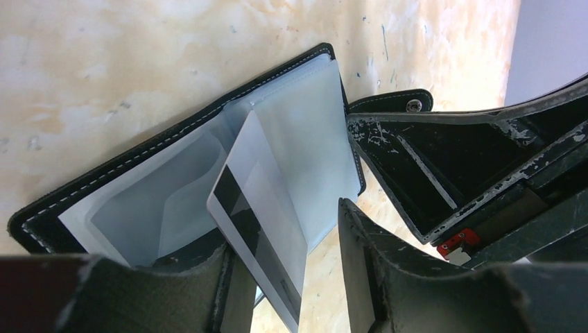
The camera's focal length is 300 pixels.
> hey which is further back, the point at (462,75) or the point at (491,246)
Reply in plain English.
I think the point at (462,75).
> Which one's nearer, the point at (118,250) or the point at (224,279)? Reply in plain English.
Looks like the point at (224,279).
> Quick one: depth of the point at (568,19)? Reply in plain English.
The depth is 45 cm.
> how far between the point at (462,75) and the point at (118,250)
Reply in plain English.
Approximately 35 cm.
> From where this photo was taken, how far away is the point at (261,206)? Reply in plain English.
Somewhere near 12 cm.
